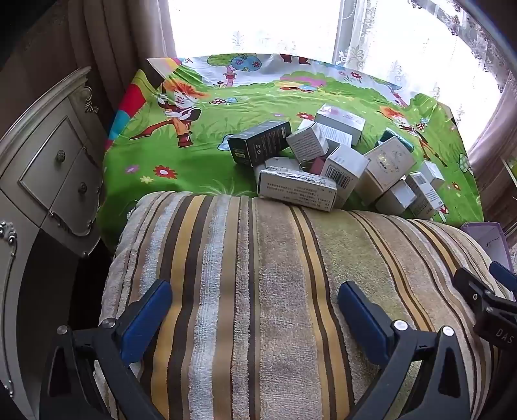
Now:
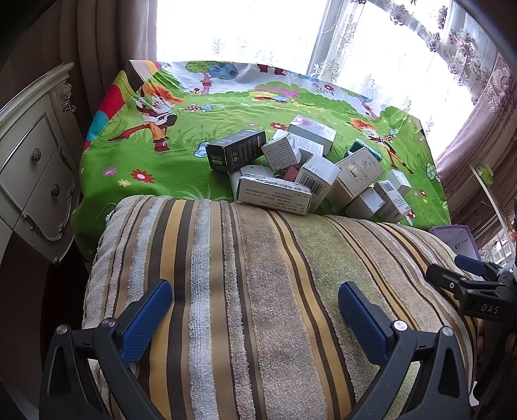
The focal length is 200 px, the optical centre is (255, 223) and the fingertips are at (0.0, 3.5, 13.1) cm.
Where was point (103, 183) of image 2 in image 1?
[125, 180]
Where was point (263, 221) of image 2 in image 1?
[282, 219]
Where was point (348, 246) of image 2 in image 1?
[373, 249]
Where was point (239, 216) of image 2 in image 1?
[257, 213]
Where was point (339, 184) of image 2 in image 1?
[368, 176]
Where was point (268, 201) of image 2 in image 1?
[291, 196]
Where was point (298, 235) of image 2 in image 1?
[319, 236]
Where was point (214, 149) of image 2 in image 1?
[236, 142]
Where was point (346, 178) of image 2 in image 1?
[375, 170]
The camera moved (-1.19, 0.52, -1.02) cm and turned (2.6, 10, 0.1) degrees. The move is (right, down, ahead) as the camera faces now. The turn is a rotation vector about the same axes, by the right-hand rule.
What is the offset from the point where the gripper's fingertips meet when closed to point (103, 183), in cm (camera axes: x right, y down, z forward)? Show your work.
In image 1: (125, 180)
Lens distortion: too large to triangulate
Depth by eye ≈ 20.1 cm
Right of the camera ≈ -19.8 cm
Down from the camera ≈ -5.3 cm
Offset = (right, down, depth) − fingertips = (-19.8, -5.3, 20.1) − (0.0, 3.5, 13.1) = (-19.8, -8.8, 7.0) cm
Would closing now pinch that exact spot? no
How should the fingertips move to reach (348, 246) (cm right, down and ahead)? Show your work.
In image 1: (373, 249)
Lens distortion: too large to triangulate
Depth by eye ≈ 15.7 cm
Right of the camera ≈ 8.0 cm
Down from the camera ≈ 2.0 cm
Offset = (right, down, depth) − fingertips = (8.0, 2.0, 15.7) − (0.0, 3.5, 13.1) = (8.0, -1.5, 2.6) cm
Would closing now pinch that exact spot? no
